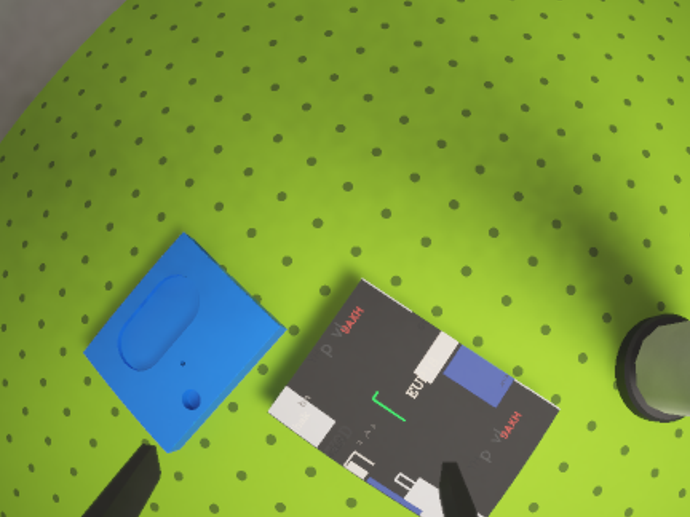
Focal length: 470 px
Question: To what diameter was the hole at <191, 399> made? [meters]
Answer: 0.016 m

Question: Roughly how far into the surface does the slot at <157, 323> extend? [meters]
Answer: 0.006 m

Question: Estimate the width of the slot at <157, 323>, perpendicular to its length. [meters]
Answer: 0.044 m

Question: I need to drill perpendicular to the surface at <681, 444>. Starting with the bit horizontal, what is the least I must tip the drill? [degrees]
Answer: 90 degrees

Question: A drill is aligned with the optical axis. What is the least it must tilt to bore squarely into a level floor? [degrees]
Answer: 15 degrees

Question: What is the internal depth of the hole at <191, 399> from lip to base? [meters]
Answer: 0.012 m

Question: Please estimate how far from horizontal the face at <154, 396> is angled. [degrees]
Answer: 0 degrees

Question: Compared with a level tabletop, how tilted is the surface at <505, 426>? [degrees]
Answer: 0 degrees

